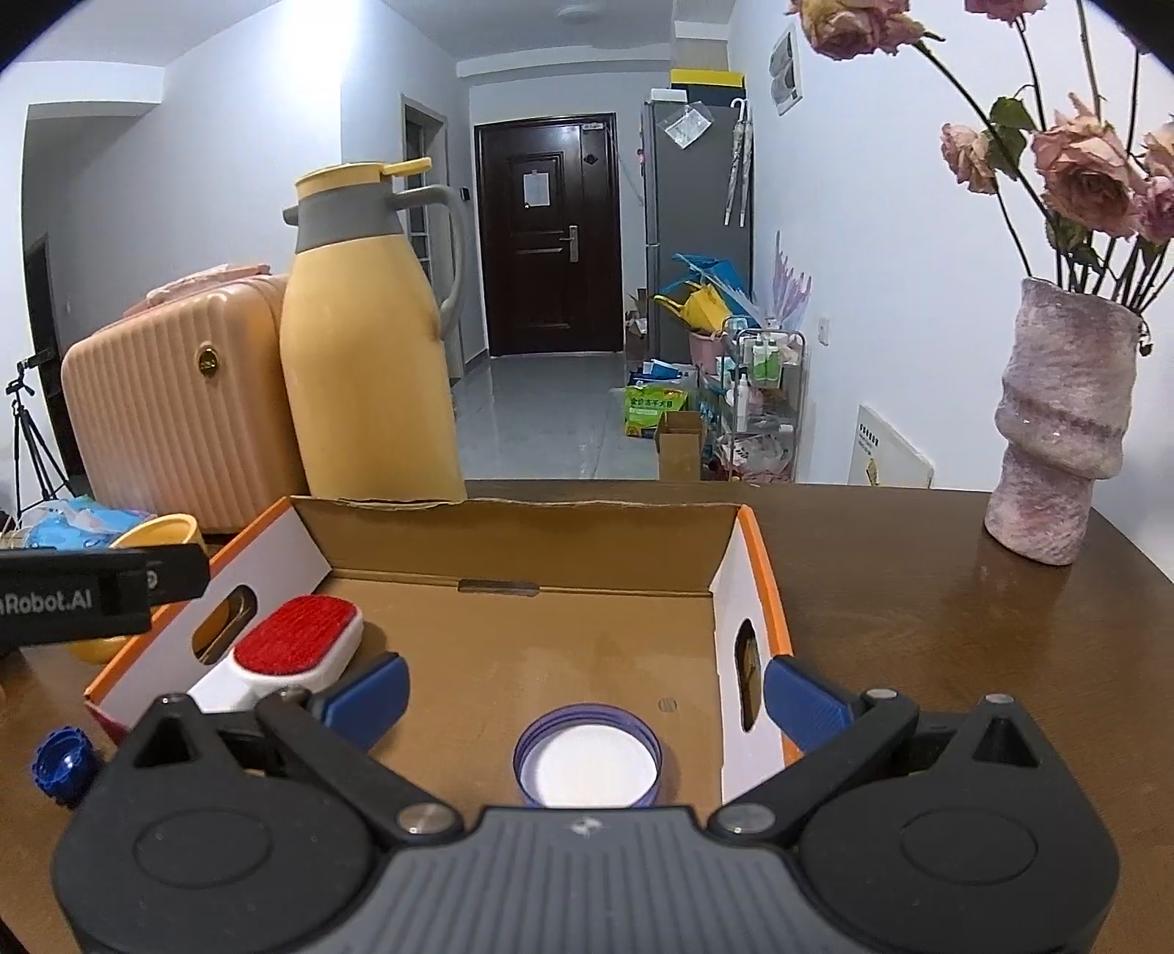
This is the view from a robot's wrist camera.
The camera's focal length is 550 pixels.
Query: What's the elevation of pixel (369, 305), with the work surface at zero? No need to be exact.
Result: Its height is 19 centimetres.
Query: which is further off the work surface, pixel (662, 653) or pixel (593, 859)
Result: It's pixel (593, 859).
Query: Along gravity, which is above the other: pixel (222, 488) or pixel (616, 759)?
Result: It's pixel (222, 488).
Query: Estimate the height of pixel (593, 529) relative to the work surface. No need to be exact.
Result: Its height is 5 centimetres.
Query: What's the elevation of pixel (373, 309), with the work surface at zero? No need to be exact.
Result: Its height is 19 centimetres.
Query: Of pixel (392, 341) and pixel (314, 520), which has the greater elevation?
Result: Pixel (392, 341) is higher.
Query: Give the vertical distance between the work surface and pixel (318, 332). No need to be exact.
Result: It's 18 centimetres up.
